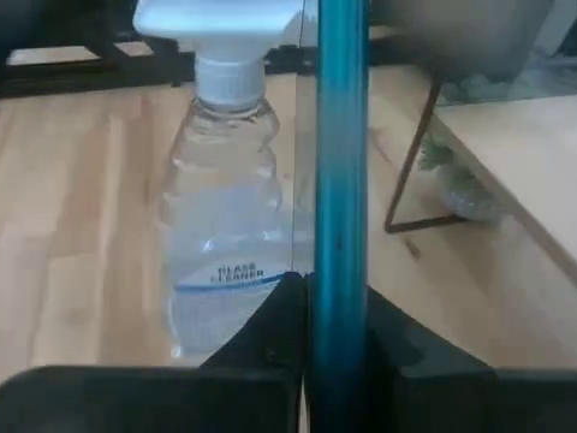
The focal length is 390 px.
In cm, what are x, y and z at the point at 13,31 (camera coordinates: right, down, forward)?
(-41.5, -27.9, 57.2)

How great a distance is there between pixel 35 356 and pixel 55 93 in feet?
1.489

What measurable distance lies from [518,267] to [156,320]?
0.358m

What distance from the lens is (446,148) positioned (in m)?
0.391

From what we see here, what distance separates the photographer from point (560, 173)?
0.267m

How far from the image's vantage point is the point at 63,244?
38.7cm

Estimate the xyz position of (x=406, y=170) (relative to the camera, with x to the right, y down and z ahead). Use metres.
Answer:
(0.111, -0.044, 0.368)

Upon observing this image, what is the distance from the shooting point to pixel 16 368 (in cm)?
29.6

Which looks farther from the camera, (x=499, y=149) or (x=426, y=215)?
(x=426, y=215)

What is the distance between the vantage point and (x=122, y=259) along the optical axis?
0.378 meters

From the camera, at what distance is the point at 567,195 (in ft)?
0.820

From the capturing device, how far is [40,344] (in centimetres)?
31.2

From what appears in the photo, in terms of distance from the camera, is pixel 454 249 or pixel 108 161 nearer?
pixel 454 249

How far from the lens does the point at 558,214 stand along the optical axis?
236 mm

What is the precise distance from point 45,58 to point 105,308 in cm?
52.9

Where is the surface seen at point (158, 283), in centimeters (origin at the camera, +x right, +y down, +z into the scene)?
(-12.3, 6.3, 36.1)

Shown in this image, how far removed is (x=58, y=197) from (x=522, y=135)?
46.5 cm

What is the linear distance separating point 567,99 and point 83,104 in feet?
1.996

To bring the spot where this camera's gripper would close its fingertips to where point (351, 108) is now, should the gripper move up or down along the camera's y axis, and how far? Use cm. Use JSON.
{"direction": "up", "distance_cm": 3.9}

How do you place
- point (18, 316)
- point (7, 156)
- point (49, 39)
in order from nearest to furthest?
point (18, 316) → point (7, 156) → point (49, 39)

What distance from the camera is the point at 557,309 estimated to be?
14.39 inches

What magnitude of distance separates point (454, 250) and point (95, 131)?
0.484 m

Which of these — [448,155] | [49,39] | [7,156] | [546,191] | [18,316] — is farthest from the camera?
[49,39]

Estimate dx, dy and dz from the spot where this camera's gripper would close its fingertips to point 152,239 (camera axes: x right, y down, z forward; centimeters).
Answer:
(-14.9, 0.5, 28.9)

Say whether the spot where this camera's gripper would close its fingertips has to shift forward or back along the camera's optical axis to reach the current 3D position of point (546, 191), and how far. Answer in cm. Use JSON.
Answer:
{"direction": "forward", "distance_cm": 14.2}

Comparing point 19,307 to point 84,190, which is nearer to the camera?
point 19,307

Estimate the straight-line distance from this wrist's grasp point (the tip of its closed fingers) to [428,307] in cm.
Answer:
28.6
